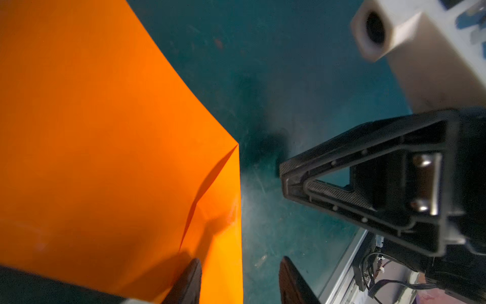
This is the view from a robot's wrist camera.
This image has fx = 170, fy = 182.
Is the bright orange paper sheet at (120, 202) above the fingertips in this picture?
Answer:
yes
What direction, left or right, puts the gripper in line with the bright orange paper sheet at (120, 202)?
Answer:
left
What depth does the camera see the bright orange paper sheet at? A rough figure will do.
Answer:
3 inches
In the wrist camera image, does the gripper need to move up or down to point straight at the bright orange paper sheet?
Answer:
up
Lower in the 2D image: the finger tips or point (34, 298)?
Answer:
point (34, 298)
